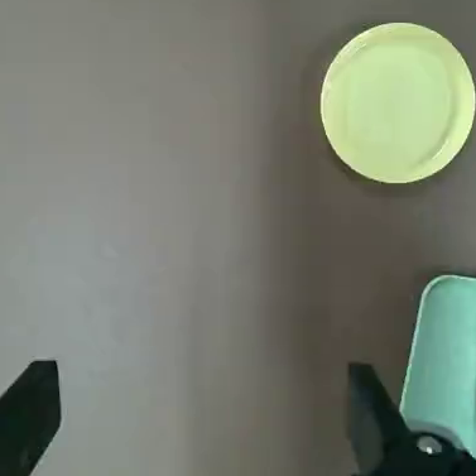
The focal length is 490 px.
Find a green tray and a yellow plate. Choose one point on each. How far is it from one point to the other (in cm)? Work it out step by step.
Green tray: pixel (464, 312), depth ≈ 61.3 cm
Yellow plate: pixel (399, 96), depth ≈ 58.7 cm
Gap in the image plane ≈ 28.0 cm
Depth gap = 61.3 - 58.7 = 2.6 cm
Straight-line distance = √(gap in the image plane² + depth gap²) = √(28.0² + 2.6²) = 28.1 cm
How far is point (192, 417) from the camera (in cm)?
61.1
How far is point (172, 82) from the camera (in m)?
0.58
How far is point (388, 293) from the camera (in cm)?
61.0
